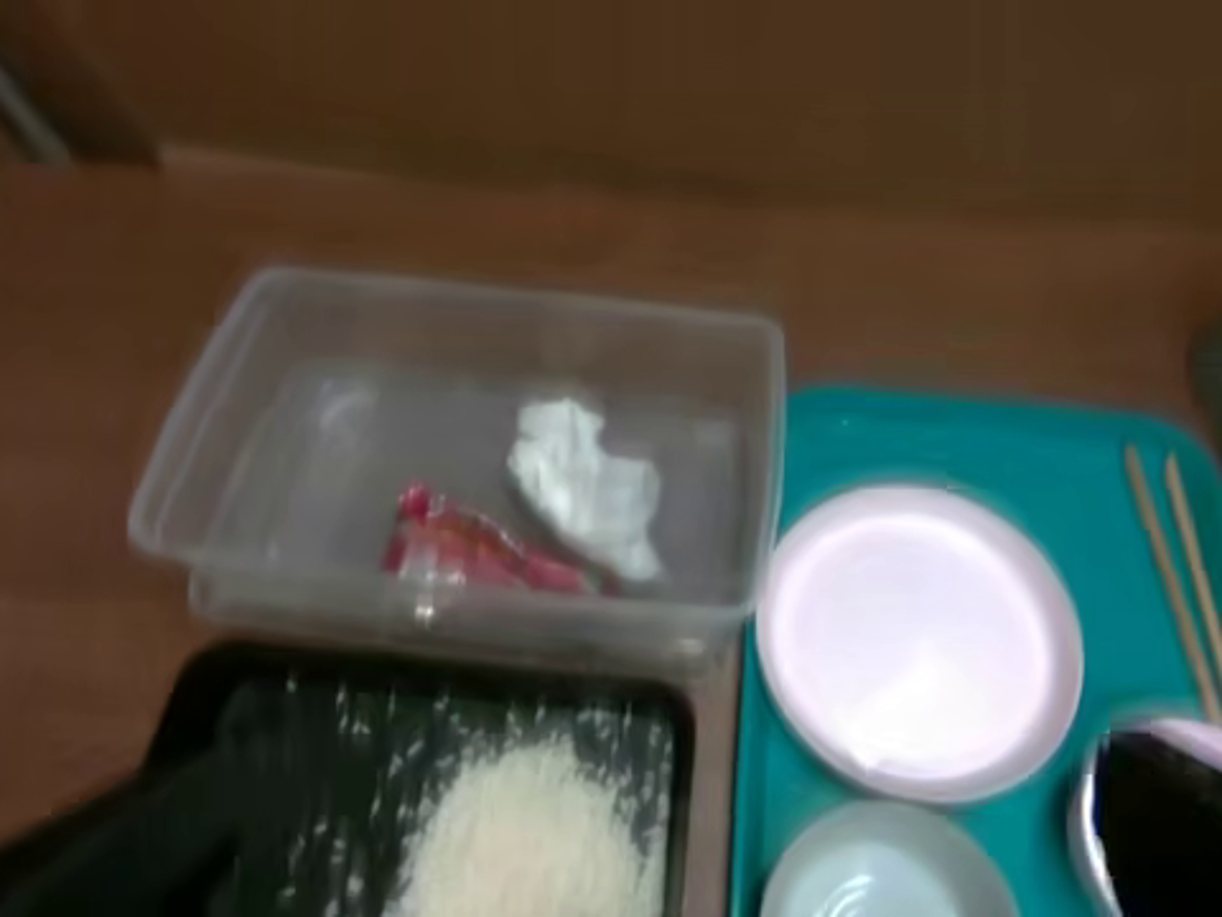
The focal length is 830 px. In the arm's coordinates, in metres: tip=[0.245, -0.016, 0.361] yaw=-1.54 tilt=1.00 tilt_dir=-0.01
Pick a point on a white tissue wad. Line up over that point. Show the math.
White tissue wad: at (586, 487)
Spot straight below the gripper: (652, 908)
Offset right in the picture ≈ -0.047 m
Offset up in the picture ≈ 0.212 m
Picture right, in the arm's axes = (cos(yaw), sin(yaw)) = (cos(-1.54), sin(-1.54)) = (0.031, -1.000)
Picture up, in the arm's axes = (-sin(yaw), cos(yaw)) = (1.000, 0.031)
Move = offset right * picture right + offset up * picture up = -0.047 * (0.031, -1.000) + 0.212 * (1.000, 0.031) = (0.211, 0.054) m
Target = tip + move = (0.245, -0.016) + (0.211, 0.054) = (0.456, 0.038) m
Distance to move = sqrt(0.211^2 + 0.054^2) = 0.218 m
Lined up to begin with (within 0.02 m)? 0.218 >= 0.02, so no
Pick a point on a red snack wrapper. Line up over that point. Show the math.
Red snack wrapper: at (451, 546)
Spot straight below the gripper: (652, 908)
Offset right in the picture ≈ -0.121 m
Offset up in the picture ≈ 0.179 m
Picture right, in the arm's axes = (cos(yaw), sin(yaw)) = (cos(-1.54), sin(-1.54)) = (0.031, -1.000)
Picture up, in the arm's axes = (-sin(yaw), cos(yaw)) = (1.000, 0.031)
Move = offset right * picture right + offset up * picture up = -0.121 * (0.031, -1.000) + 0.179 * (1.000, 0.031) = (0.175, 0.127) m
Target = tip + move = (0.245, -0.016) + (0.175, 0.127) = (0.420, 0.111) m
Distance to move = sqrt(0.175^2 + 0.127^2) = 0.216 m
Lined up to begin with (within 0.02 m)? 0.216 >= 0.02, so no
